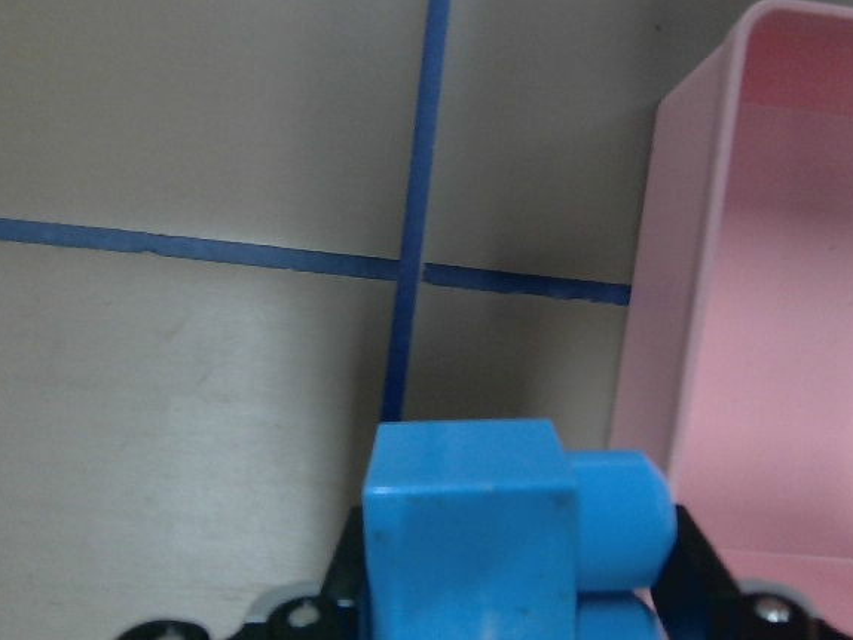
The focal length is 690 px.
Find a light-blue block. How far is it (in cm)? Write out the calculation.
Pixel: (470, 502)
Edges: (366, 530), (575, 530)
Span in the image = 575 - 366 = 209 px
True span ≈ 4.0 cm
Distance = focal length × true span / span in the image = 690 × 4.0 / 209 = 13.2 cm
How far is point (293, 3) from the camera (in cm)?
32.0
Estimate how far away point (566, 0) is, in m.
0.327
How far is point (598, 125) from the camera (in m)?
0.331
